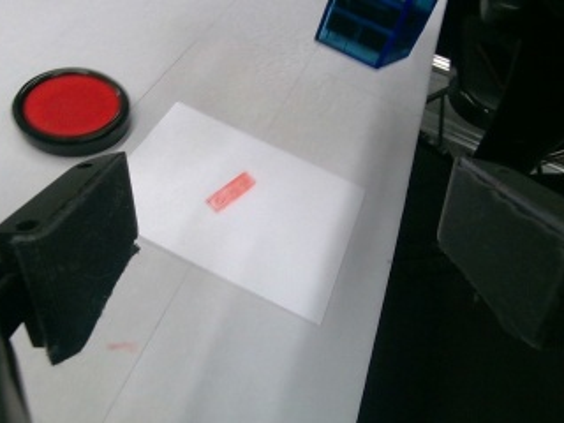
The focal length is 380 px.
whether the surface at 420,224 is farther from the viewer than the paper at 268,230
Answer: yes
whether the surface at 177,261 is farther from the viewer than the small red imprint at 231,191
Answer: no
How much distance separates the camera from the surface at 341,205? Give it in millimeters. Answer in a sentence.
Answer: The surface at 341,205 sits 258 mm from the camera.
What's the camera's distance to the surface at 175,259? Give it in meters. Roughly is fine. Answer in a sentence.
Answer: Relative to the camera, the surface at 175,259 sits at a depth of 0.21 m.
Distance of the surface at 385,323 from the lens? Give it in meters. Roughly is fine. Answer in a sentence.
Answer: The camera sees the surface at 385,323 at a depth of 0.23 m.
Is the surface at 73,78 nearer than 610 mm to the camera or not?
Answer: yes
